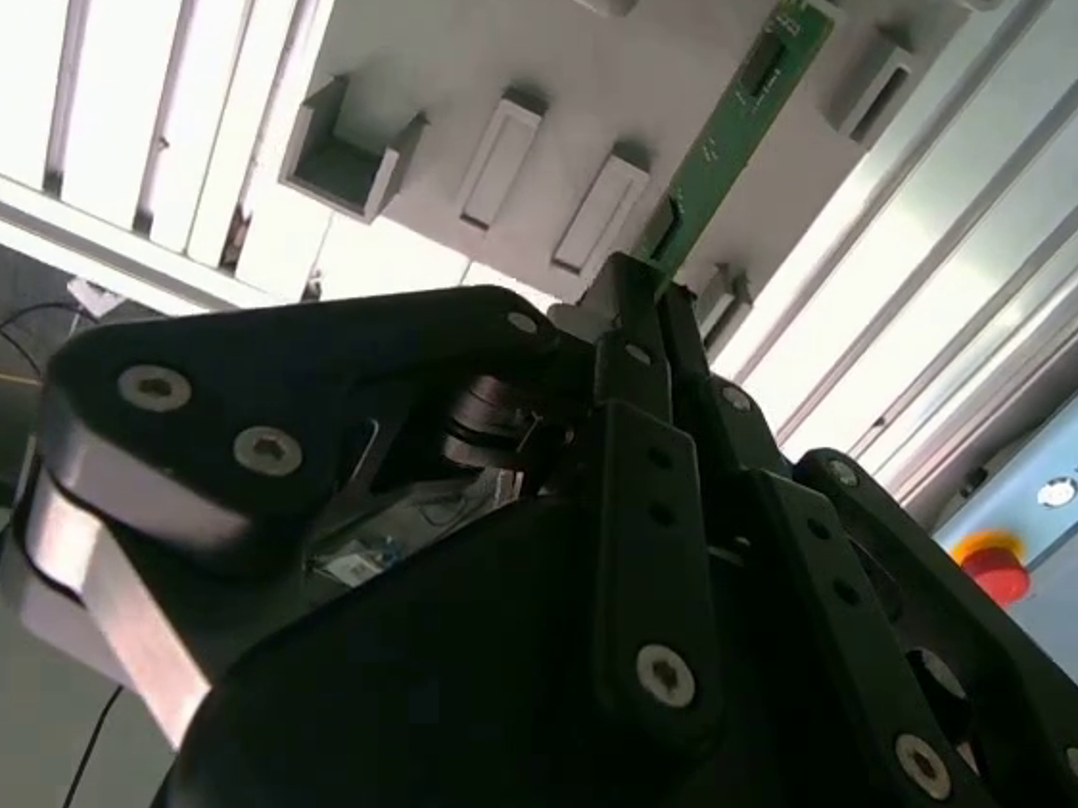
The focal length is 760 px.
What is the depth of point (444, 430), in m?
0.11
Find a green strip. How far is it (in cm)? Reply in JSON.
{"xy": [798, 27], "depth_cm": 15.0}
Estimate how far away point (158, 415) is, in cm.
7.1
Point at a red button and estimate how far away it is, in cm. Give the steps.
Location: (996, 567)
Endpoints: (979, 551), (1023, 596)
Size in pixels = √((1023 − 979)² + (596 − 551)²) = 63 px
Real size ≈ 2.8 cm
Distance = focal length × real size / size in pixels = 760 × 2.8 / 63 = 33.8 cm
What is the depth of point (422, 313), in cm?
10.6
